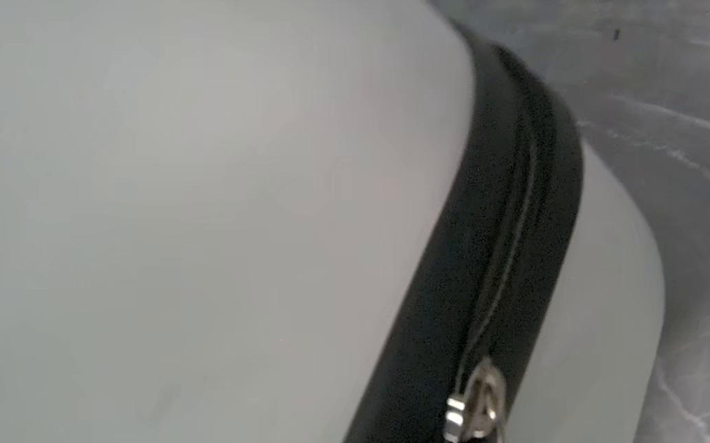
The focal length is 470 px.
Q1. what's the real distance the point at <283, 377> to the point at <242, 84>
Answer in millimeters. Format: JSON
A1. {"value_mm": 38}

Q2. what's the real distance the point at <312, 212> to the point at <255, 237>
Answer in millimeters. Format: JSON
A2. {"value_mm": 8}

Q3. what's the real distance the point at <525, 334> to the point at <381, 437>
Answer in millimeters. Format: JSON
A3. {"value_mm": 32}

Q4. depth from camera for the point at <312, 212>
Answer in millimeters. Format: JSON
A4. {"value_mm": 70}

